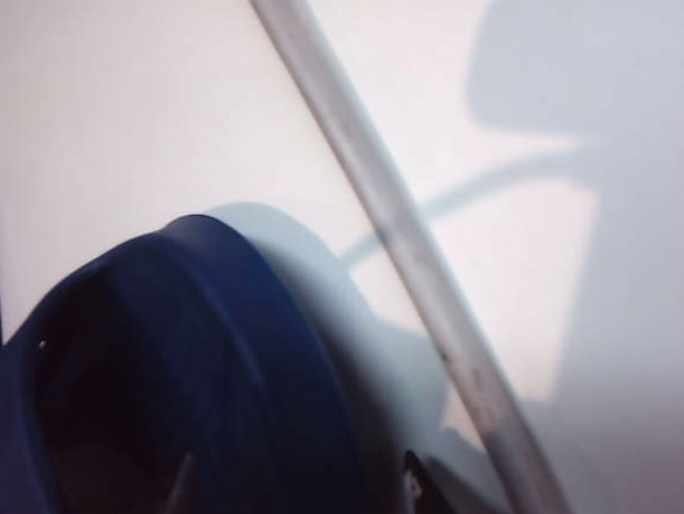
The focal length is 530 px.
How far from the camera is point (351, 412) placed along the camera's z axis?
11.9cm

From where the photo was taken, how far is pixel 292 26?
12.5 centimetres

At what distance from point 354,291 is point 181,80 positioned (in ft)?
0.295

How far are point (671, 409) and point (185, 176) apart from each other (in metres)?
0.135

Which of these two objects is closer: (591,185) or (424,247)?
(591,185)

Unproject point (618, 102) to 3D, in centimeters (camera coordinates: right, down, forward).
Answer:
(4.0, -2.3, 7.8)

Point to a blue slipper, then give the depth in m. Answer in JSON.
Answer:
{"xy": [202, 363], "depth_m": 0.123}

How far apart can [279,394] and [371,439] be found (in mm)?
27

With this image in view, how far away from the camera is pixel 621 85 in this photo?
0.254 feet

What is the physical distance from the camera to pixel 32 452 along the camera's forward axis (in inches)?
4.63

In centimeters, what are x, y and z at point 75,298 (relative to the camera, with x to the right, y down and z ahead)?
(-7.2, 1.1, 14.5)

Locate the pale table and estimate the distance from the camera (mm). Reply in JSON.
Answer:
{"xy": [119, 95], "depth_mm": 188}

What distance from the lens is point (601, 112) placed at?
0.261 ft

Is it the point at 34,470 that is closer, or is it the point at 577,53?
the point at 577,53

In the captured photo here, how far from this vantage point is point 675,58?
72mm

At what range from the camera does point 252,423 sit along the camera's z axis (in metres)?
0.104

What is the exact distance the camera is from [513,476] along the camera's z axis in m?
0.091

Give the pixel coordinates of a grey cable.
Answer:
[402,248]

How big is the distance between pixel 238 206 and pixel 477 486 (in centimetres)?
9.0

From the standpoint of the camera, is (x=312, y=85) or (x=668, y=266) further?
(x=312, y=85)
